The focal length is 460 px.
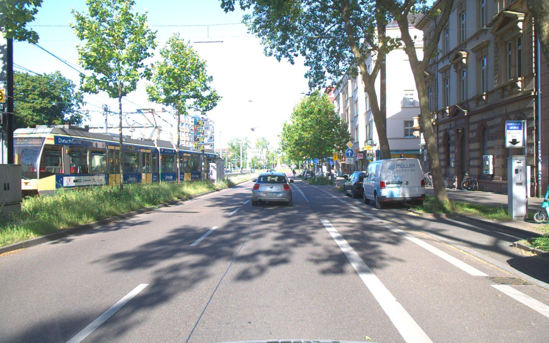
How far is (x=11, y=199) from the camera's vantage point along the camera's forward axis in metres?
12.9

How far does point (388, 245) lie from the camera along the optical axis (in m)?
9.49

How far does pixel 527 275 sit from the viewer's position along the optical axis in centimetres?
688

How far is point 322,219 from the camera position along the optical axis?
570 inches

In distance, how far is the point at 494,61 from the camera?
2648cm

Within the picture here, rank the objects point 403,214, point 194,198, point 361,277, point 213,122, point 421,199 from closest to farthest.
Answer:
point 361,277 < point 403,214 < point 421,199 < point 194,198 < point 213,122

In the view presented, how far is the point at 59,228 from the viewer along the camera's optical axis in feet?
34.8

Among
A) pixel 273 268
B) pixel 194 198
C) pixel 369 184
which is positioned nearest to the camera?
pixel 273 268

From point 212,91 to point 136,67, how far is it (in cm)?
985

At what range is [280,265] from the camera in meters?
7.47

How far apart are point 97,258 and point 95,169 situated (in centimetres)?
1693

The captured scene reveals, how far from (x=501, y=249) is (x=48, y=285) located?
7.73 metres

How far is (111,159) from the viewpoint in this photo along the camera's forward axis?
26.2 metres

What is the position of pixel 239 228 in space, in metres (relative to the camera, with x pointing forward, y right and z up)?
(12.26, -1.05, -1.51)

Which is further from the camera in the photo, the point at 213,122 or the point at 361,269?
the point at 213,122

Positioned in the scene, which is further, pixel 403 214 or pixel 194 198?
pixel 194 198

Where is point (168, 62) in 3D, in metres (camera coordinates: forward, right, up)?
(27.25, -6.53, 6.00)

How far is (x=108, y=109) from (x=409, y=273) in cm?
4384

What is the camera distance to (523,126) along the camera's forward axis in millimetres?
13291

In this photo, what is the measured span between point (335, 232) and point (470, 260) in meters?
3.93

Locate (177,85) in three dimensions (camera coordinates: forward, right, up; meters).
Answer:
(29.27, -6.43, 5.03)

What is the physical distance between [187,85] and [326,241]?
18.8 metres

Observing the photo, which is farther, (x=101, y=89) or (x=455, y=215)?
(x=101, y=89)
